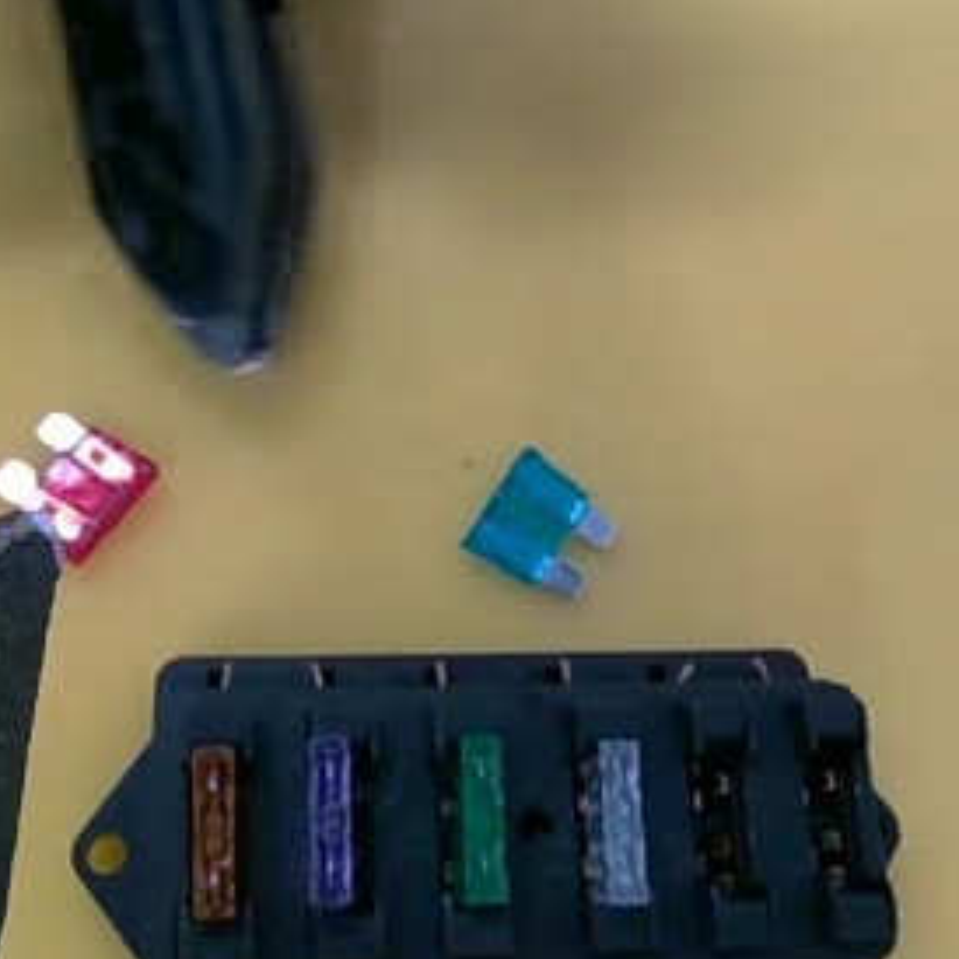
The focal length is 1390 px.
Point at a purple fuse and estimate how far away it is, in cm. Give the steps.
Position in the image: (327, 754)
Endpoints: (332, 736), (332, 911)
Span in pixels = 911 - 736 = 175 px
Actual span: about 1.9 cm
Distance = focal length * actual span / span in pixels = 1390 * 1.9 / 175 = 15.1 cm
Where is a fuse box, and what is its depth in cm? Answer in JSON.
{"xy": [351, 852], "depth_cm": 15.8}
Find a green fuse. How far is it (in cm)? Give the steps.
Position in the image: (484, 887)
Endpoints: (481, 736), (481, 904)
Span in pixels = 904 - 736 = 168 px
Actual span: about 1.9 cm
Distance = focal length * actual span / span in pixels = 1390 * 1.9 / 168 = 15.7 cm
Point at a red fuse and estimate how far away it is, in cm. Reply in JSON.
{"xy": [96, 477], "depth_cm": 19.9}
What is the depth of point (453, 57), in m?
0.24
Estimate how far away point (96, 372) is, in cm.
21.1
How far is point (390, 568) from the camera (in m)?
0.21
